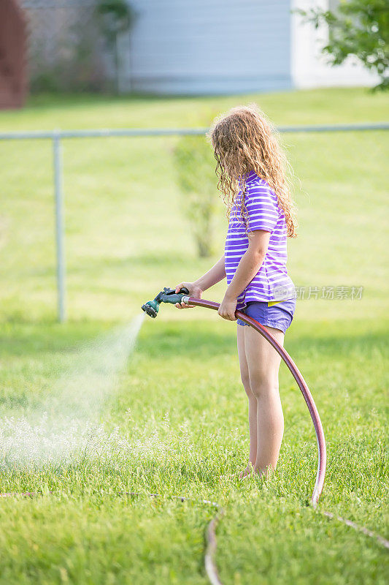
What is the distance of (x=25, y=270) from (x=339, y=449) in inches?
464

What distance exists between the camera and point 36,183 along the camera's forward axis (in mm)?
24109

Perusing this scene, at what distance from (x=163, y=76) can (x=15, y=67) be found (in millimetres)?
5054

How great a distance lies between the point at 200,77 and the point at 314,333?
81.8 ft

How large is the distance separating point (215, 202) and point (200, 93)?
19.6 metres

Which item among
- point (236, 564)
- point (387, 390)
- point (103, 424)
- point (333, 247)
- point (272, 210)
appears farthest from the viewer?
point (333, 247)

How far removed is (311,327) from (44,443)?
6295 millimetres

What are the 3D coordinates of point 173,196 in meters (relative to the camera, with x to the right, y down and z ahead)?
(-0.37, -1.68, 23.39)

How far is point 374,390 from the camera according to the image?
8656mm

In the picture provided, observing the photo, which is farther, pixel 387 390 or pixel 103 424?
pixel 387 390

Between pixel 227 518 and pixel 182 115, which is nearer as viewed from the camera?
pixel 227 518

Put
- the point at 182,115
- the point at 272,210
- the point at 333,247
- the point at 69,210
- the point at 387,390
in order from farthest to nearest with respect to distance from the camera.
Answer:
the point at 182,115 > the point at 69,210 > the point at 333,247 > the point at 387,390 > the point at 272,210

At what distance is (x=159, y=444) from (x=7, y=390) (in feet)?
7.32

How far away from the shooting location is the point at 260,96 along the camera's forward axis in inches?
1277

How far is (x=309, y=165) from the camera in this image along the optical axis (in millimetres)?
23156

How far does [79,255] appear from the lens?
19.0m

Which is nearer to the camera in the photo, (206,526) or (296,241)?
(206,526)

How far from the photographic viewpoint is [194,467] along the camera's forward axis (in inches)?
234

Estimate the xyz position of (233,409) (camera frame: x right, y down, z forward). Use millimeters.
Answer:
(234, 690, 7906)

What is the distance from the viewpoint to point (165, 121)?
95.3 ft

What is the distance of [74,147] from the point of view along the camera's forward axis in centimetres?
2800

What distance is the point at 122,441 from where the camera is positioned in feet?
21.4

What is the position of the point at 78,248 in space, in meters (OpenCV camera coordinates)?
(-1.71, -0.65, 19.66)
